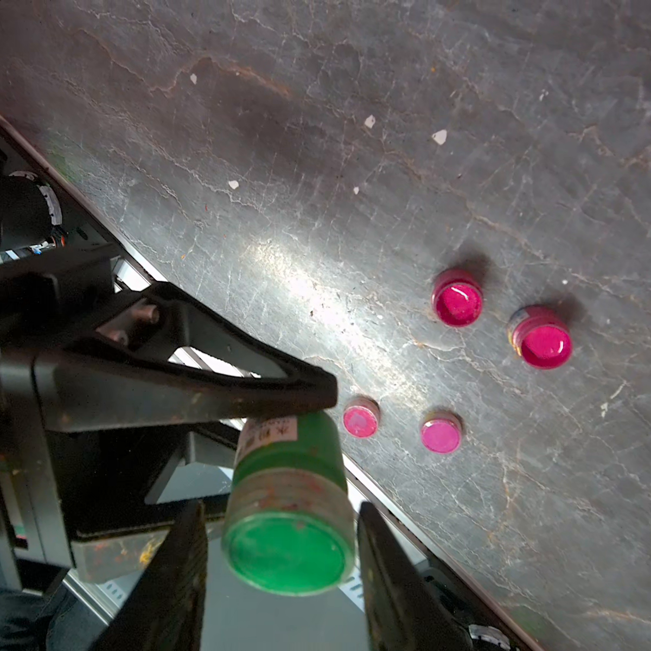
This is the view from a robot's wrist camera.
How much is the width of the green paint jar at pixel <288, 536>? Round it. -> about 3 cm
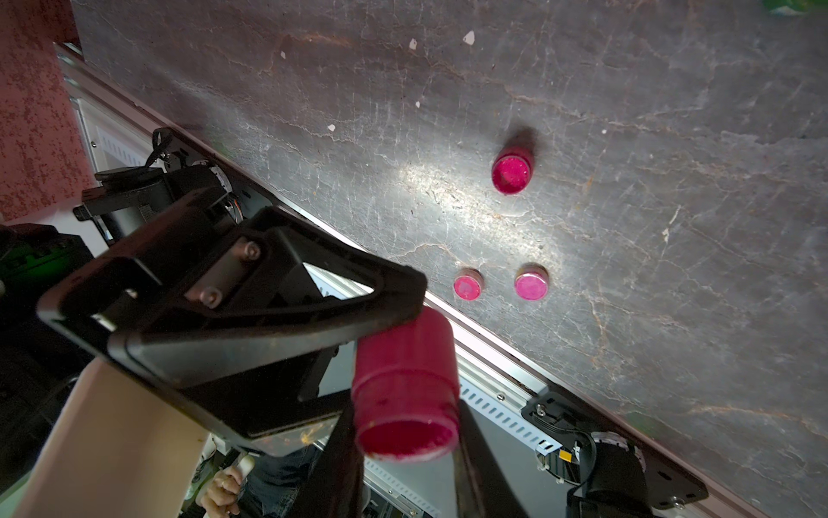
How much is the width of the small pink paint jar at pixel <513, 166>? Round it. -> about 3 cm
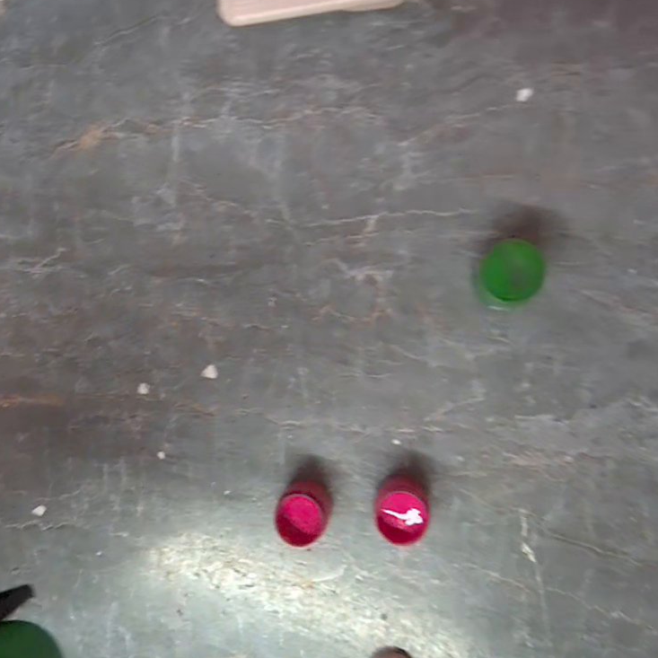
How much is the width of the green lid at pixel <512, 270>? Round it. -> about 3 cm
